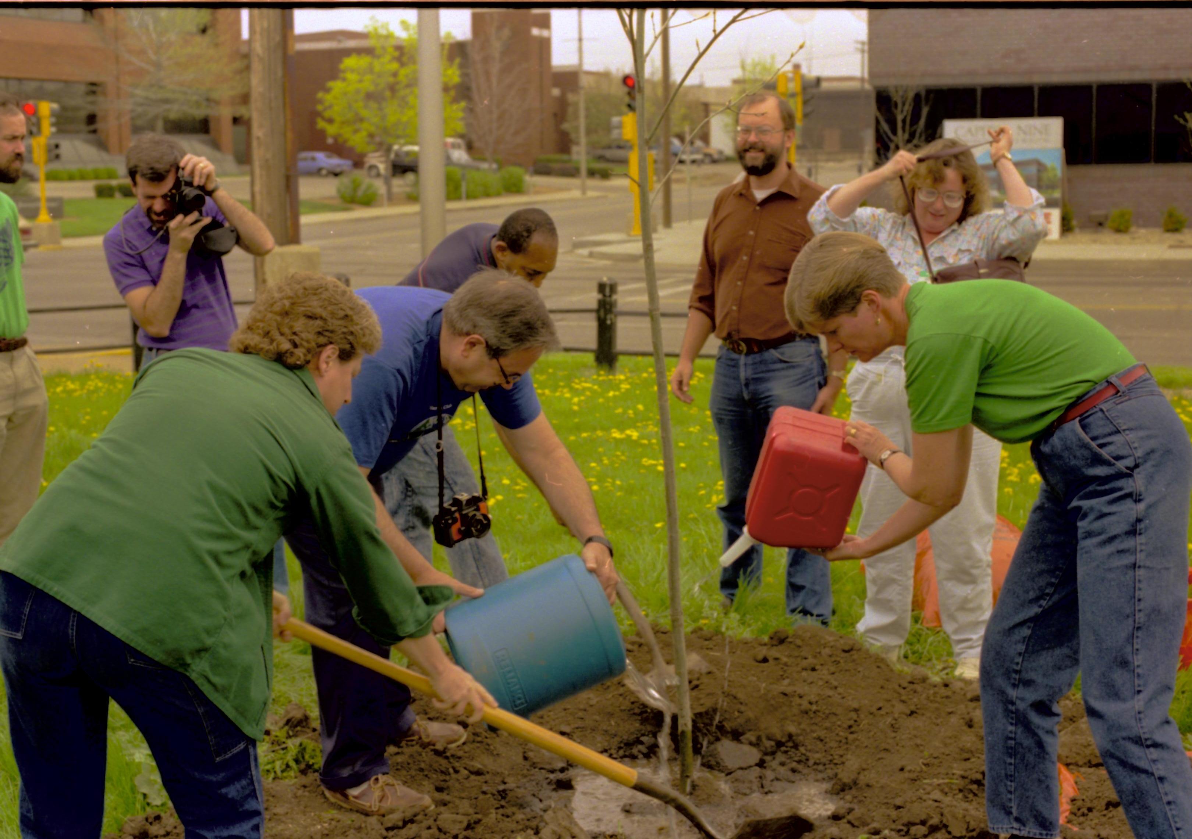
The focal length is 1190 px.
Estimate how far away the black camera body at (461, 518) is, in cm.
326.6
